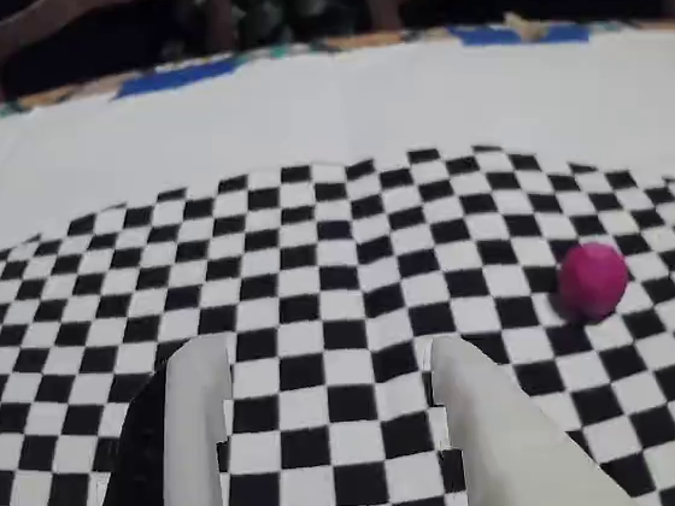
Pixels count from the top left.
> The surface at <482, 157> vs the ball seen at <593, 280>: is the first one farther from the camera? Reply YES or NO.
YES
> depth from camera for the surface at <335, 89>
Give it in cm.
In camera coordinates, the surface at <335, 89> has a depth of 50.5 cm.
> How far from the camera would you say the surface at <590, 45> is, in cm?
In this image, the depth of the surface at <590, 45> is roughly 54.9 cm.
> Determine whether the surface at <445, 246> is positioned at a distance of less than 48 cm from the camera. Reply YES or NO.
YES
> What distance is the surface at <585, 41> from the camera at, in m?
The distance between the lens and the surface at <585, 41> is 0.556 m.
